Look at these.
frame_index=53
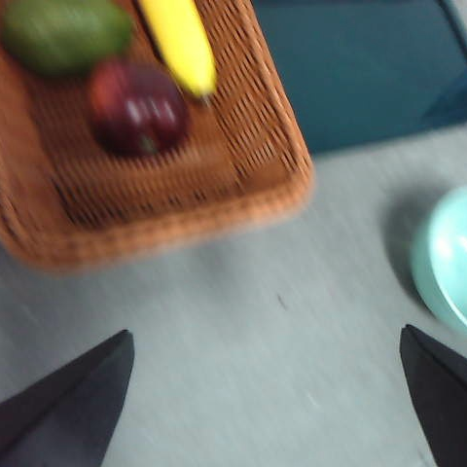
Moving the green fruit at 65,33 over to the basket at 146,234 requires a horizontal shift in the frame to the right.
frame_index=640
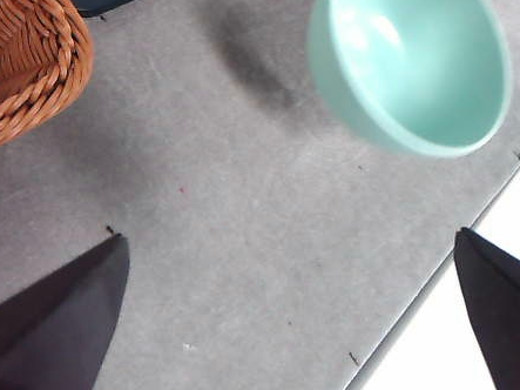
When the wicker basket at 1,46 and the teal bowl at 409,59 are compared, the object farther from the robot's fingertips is the teal bowl.
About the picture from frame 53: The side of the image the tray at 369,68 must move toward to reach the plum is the left.
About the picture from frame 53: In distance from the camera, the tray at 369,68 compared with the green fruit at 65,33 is farther.
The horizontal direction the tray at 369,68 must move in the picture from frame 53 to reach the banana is left.
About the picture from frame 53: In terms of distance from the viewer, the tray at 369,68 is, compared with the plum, farther.
